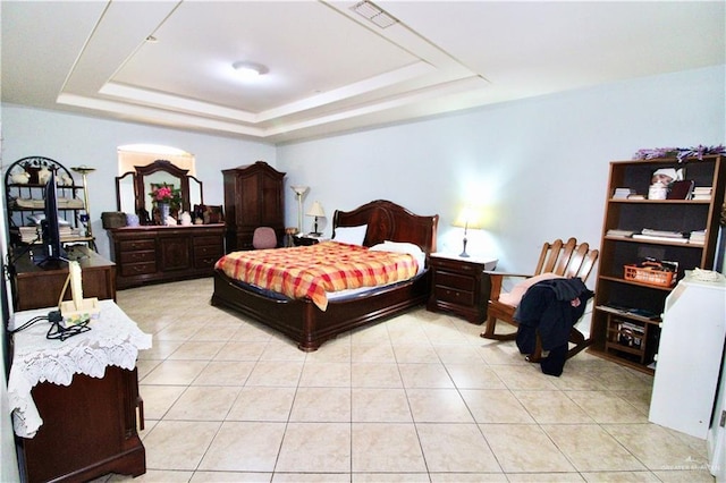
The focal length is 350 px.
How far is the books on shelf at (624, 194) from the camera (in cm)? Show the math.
Edges: (614, 193), (634, 193)
Real size ≈ 17.7 cm
Size in pixels = 634 − 614 = 20 px
Distance from the camera = focal length × real size / size in pixels = 350 × 17.7 / 20 = 309.8 cm
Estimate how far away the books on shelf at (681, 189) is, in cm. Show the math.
Edges: (668, 189), (693, 189)
Real size ≈ 20.0 cm
Size in pixels = 693 − 668 = 25 px
Distance from the camera = focal length × real size / size in pixels = 350 × 20.0 / 25 = 280.0 cm
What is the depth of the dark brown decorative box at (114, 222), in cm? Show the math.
Edges: (101, 220), (127, 220)
Real size ≈ 39.1 cm
Size in pixels = 127 − 101 = 26 px
Distance from the camera = focal length × real size / size in pixels = 350 × 39.1 / 26 = 526.3 cm
